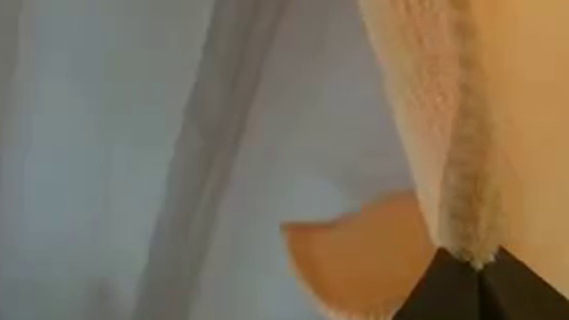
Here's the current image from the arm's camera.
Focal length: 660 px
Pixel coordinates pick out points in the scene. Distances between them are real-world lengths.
From the spot at (200,153) to the spot at (217,316) it is 3 in.
The camera sees the spot at (190,160) at a depth of 9 in.
Measured from the camera, the farther of the spot at (443,270) and the spot at (200,153) is the spot at (200,153).
From where the picture was taken, the spot at (137,143) is about 9 in away.
Measured from the camera, the spot at (164,151) is 9 in away.
The spot at (217,316) has a depth from the camera of 10 in.
The range from the camera to the spot at (274,125) is 8 in.
As the crow flies, the spot at (137,143) to the spot at (443,270) is 6 in.
